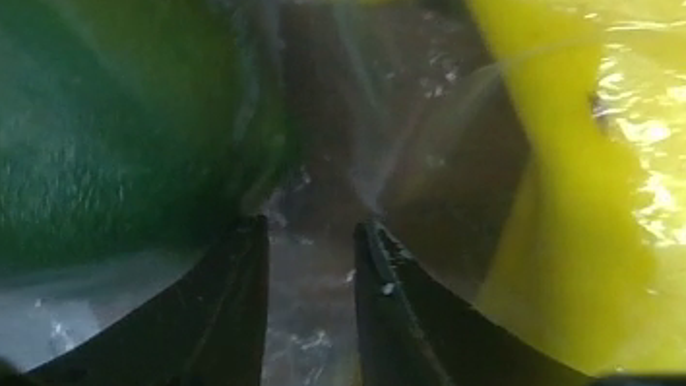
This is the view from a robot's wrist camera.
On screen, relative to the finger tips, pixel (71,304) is lower.
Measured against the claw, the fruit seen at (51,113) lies left.
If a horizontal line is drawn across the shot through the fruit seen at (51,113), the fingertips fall below it.
